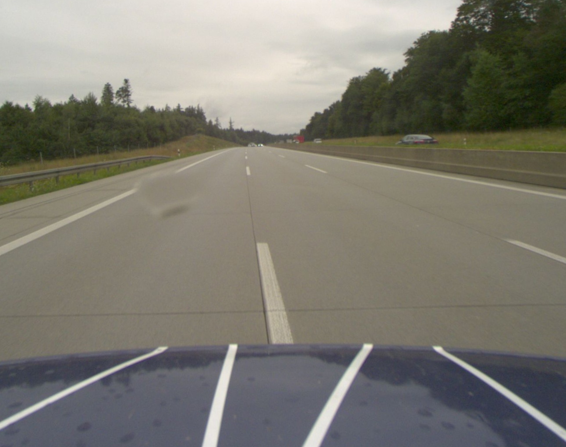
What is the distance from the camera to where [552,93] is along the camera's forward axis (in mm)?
53567

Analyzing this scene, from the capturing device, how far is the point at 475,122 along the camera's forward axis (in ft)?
225

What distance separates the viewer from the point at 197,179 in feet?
56.0

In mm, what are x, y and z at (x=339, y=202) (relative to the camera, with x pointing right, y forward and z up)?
(1360, 10681, 620)

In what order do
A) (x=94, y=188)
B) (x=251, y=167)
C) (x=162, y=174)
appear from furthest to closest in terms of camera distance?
(x=251, y=167), (x=162, y=174), (x=94, y=188)

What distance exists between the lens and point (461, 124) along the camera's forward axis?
7607 cm

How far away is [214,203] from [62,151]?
74.3 meters

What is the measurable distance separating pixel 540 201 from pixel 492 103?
6298 centimetres

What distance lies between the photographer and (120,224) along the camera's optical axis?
8217 mm

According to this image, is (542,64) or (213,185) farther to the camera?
(542,64)

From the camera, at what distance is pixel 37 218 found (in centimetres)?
900

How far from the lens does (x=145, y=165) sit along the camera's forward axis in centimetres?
2593

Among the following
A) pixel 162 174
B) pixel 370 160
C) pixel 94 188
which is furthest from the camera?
pixel 370 160

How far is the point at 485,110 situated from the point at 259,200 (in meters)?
65.5

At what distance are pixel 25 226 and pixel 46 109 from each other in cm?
7878

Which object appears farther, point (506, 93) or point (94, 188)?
point (506, 93)

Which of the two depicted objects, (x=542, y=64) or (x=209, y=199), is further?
(x=542, y=64)

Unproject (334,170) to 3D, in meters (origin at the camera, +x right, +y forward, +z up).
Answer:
(2.39, 20.30, 2.74)

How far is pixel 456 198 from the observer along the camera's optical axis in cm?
1104

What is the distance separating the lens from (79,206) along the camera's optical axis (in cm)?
1048

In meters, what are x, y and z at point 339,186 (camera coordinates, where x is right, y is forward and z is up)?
(1.82, 13.92, 1.33)

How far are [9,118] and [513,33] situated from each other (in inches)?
3767

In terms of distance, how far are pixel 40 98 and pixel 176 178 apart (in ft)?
236
